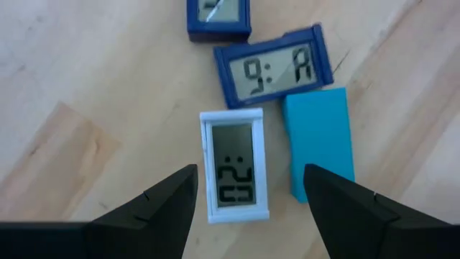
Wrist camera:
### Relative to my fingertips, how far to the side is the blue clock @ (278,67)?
1.6 cm to the right

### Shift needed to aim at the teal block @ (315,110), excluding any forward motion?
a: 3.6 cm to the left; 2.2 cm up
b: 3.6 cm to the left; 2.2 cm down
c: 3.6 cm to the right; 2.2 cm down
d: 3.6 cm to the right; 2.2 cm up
d

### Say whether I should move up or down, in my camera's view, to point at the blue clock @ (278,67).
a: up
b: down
a

